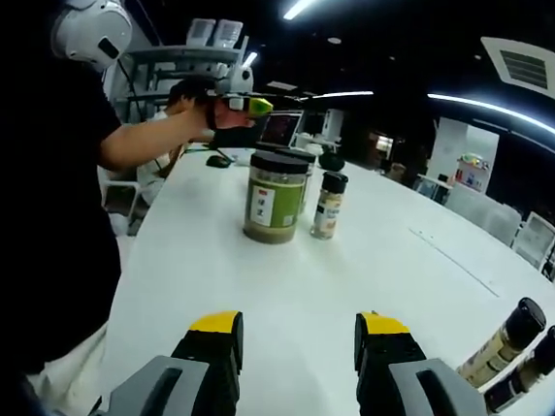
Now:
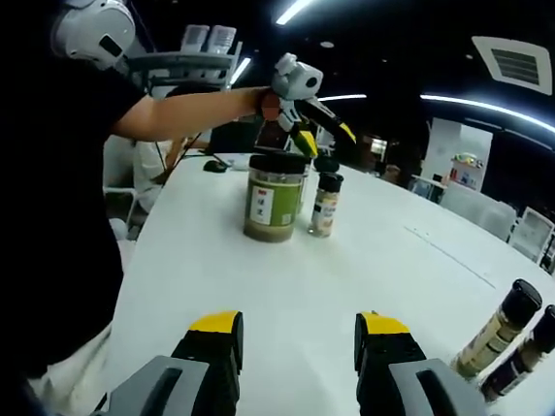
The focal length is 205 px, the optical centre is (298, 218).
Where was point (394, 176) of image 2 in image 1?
[399, 174]
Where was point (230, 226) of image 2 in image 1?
[230, 225]
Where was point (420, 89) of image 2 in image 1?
[427, 88]
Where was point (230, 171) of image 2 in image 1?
[233, 166]
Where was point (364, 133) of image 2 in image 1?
[370, 130]
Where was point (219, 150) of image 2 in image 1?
[223, 145]
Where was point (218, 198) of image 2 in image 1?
[220, 194]
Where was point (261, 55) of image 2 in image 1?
[268, 50]
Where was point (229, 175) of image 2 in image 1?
[232, 170]
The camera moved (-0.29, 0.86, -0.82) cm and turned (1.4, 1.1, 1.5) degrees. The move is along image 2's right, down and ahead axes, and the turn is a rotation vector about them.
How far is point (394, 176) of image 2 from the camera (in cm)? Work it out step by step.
In image 1: (399, 174)
Lens distortion: too large to triangulate
Depth ~ 504.2 cm
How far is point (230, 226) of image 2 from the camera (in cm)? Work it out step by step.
In image 1: (230, 225)
Lens distortion: small
Without the rotation = (230, 225) rotated by (-1.4, -1.1, -1.5) degrees = (226, 232)
Shift in y = 232 - 226 = 6 px, too small to triangulate
Depth ~ 33.7 cm
